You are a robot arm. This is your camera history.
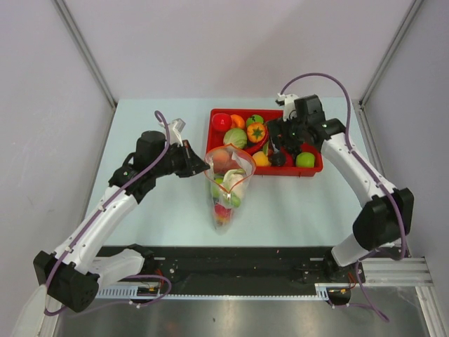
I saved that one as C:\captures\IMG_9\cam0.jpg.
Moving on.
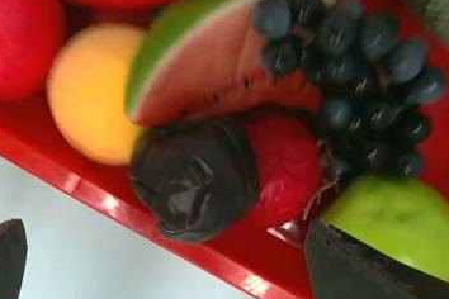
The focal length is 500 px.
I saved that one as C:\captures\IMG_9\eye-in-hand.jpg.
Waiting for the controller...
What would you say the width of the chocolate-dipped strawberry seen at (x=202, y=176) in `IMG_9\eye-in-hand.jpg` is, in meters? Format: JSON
{"result_m": 0.056}

